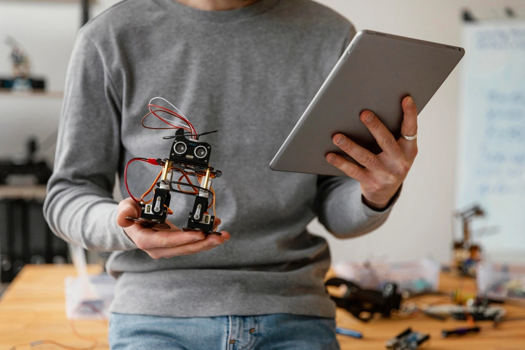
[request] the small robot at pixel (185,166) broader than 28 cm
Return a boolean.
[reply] False
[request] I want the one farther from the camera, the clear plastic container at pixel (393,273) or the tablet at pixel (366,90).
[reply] The clear plastic container
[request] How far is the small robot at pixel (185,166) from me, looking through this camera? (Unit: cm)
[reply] 98.6 cm
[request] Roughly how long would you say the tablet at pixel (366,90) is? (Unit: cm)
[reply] 28.0 cm
